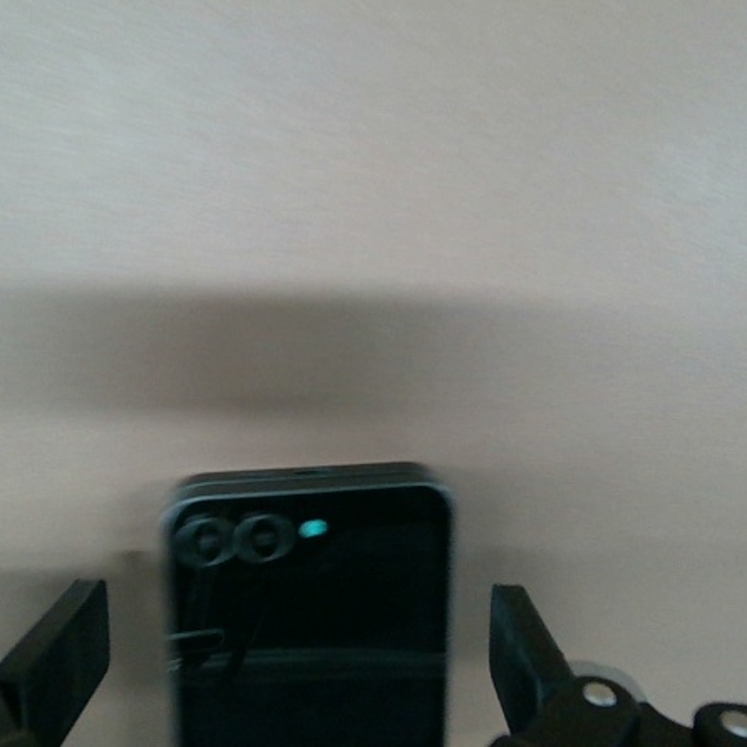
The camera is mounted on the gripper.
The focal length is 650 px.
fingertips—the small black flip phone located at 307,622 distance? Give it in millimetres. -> 16 mm
